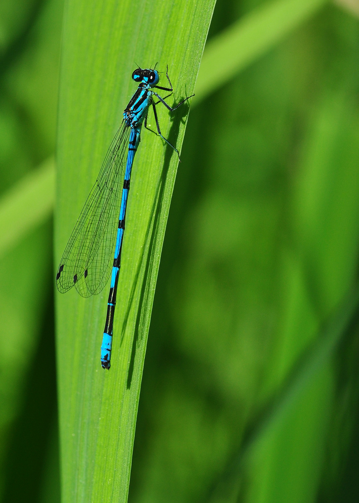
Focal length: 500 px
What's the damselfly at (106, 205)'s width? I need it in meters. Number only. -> 0.004
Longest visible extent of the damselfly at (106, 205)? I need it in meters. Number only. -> 0.034
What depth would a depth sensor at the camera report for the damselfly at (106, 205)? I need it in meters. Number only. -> 0.058
